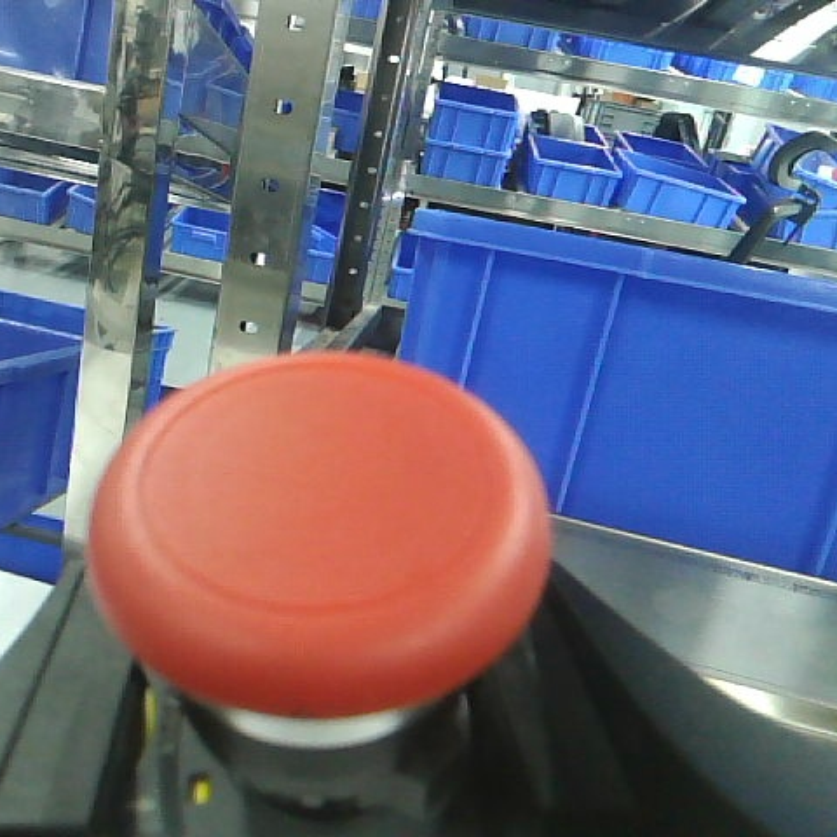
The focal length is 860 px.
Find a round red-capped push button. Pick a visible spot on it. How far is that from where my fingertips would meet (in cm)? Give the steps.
Where the fingertips would meet: at (304, 604), depth ≈ 12.0 cm
Round red-capped push button: at (319, 530), depth ≈ 7.7 cm
Ahead = object depth - fingertip depth = 7.7 - 12.0 = -4.3 cm
Right of the fingertips ≈ 0.1 cm
Down from the fingertips ≈ -1.7 cm
Straight-line distance = √(ahead² + right² + down²) = √((-4.3)² + 0.1² + (-1.7)²) = 4.6 cm
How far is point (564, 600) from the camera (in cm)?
10.3
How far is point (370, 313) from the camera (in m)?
1.174
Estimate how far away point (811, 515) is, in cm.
45.6
